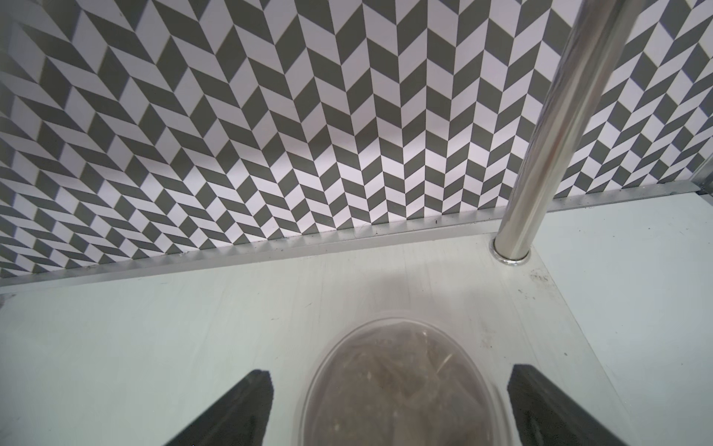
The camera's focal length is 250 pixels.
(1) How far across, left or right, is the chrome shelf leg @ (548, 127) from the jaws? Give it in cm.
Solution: 8.5 centimeters right, roughly.
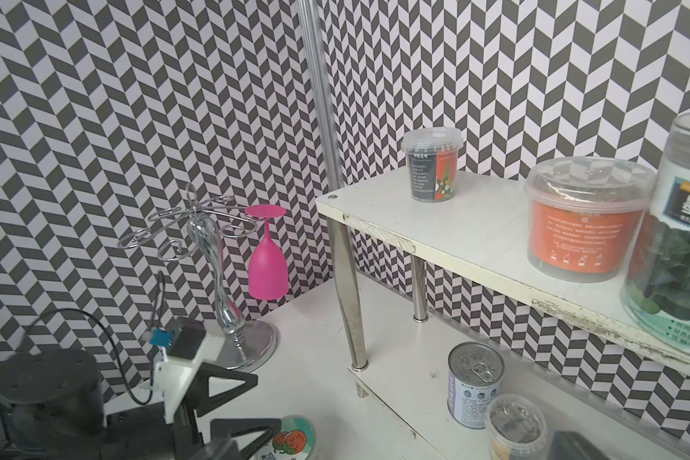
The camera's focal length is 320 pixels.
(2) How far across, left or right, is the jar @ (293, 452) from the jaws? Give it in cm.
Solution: 11.1 centimeters left, roughly.
